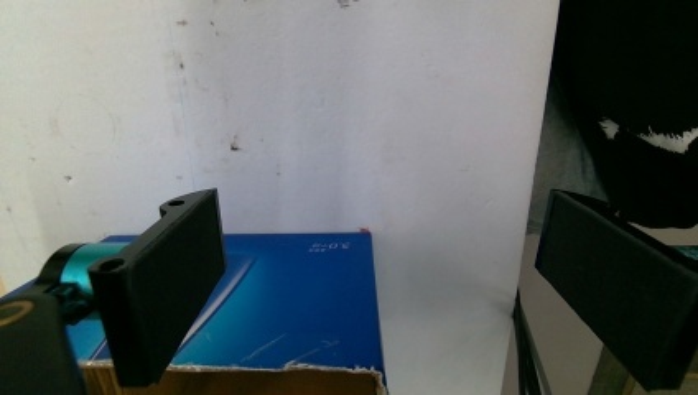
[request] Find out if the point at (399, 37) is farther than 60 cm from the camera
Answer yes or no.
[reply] No
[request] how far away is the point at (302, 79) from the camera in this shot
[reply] 28.8 cm
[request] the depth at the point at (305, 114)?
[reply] 29.6 cm
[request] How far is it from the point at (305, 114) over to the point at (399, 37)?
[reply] 9.6 cm
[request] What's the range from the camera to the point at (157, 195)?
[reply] 32.1 cm
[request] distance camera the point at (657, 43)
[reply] 30.8 cm
